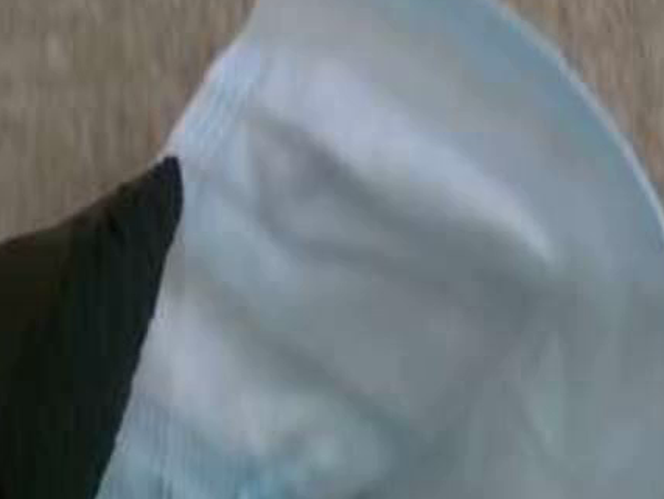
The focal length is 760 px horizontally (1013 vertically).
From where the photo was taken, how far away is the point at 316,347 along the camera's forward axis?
5.84 inches

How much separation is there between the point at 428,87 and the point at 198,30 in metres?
0.05

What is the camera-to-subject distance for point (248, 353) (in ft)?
0.47

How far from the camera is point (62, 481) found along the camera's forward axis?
9.2 cm

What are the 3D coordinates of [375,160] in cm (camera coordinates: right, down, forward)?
(0.9, -1.4, 15.3)

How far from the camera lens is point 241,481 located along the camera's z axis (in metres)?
0.14

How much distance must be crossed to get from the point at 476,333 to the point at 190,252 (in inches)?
2.32

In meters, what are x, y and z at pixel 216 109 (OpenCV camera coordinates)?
(-0.022, -0.020, 0.147)

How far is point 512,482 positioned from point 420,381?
2.5cm

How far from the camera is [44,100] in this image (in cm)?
13.6

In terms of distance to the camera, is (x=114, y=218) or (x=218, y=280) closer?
(x=114, y=218)

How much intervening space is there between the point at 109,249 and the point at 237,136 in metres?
0.05

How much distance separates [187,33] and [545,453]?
9.7 cm

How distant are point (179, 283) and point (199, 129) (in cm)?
2.2

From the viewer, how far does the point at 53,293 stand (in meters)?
0.09

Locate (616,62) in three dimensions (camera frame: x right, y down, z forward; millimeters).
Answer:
(72, -35, 184)

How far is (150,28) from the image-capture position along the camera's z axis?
0.472 ft

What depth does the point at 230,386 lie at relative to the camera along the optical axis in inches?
5.60

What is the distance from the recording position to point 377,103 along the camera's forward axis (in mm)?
156
